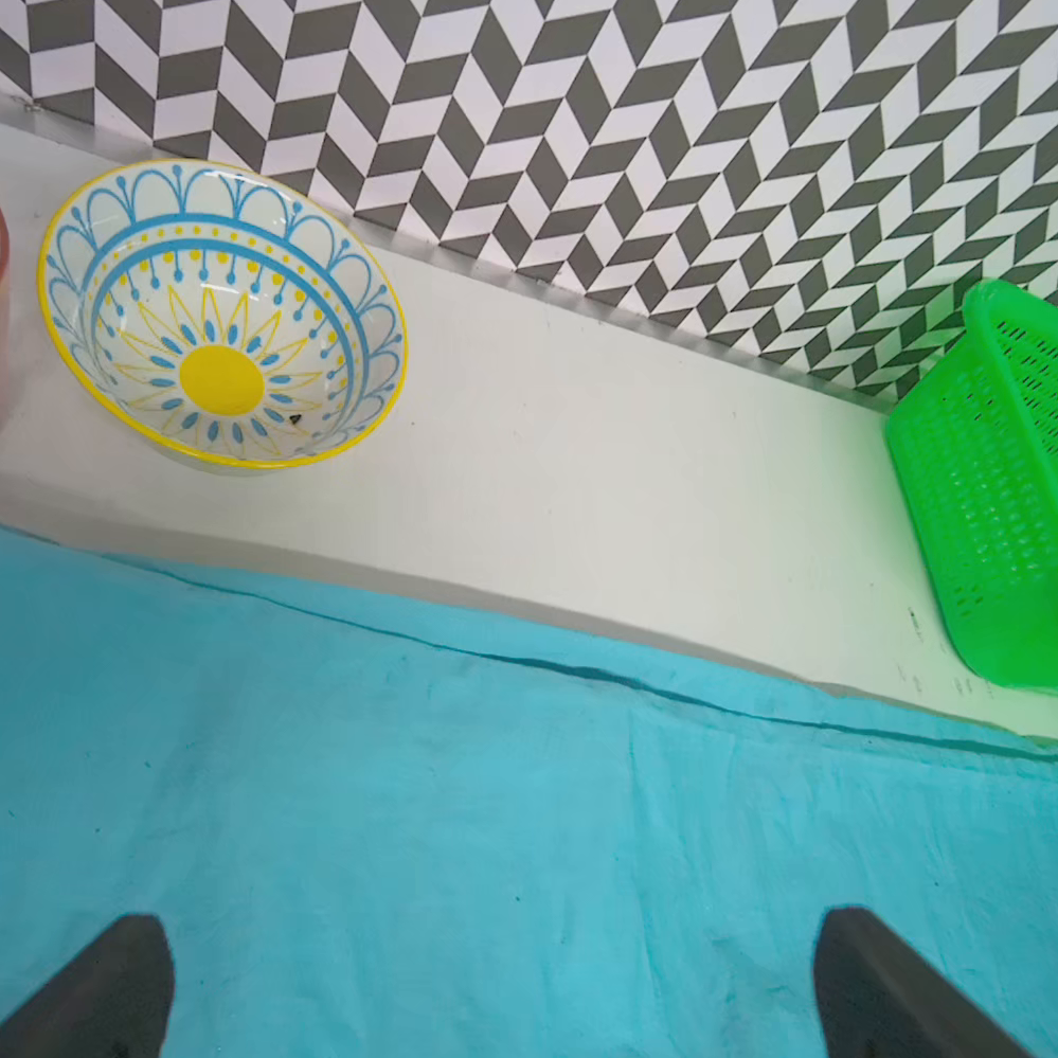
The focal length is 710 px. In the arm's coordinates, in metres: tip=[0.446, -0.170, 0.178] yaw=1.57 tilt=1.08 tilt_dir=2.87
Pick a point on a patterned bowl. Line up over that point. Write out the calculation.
Patterned bowl: at (225, 318)
Spot straight below the gripper: (208, 944)
Error right in the picture ~ -0.030 m (measured in the arm's xy plane; from this camera angle, the point appears right of the landing spot)
Error up in the picture ~ 0.223 m
Picture right, in the arm's axes = (cos(yaw), sin(yaw)) = (cos(1.57), sin(1.57)) = (0.001, 1.000)
Picture up, in the arm's axes = (-sin(yaw), cos(yaw)) = (-1.000, 0.001)
Move = error right * picture right + error up * picture up = -0.030 * (0.001, 1.000) + 0.223 * (-1.000, 0.001) = (-0.223, -0.030) m
Goal = tip + move = (0.446, -0.170) + (-0.223, -0.030) = (0.223, -0.200) m
Distance to move = sqrt((-0.223)**2 + (-0.030)**2) = 0.225 m
Already lined up (within 0.02 m)? 0.225 >= 0.02, so no
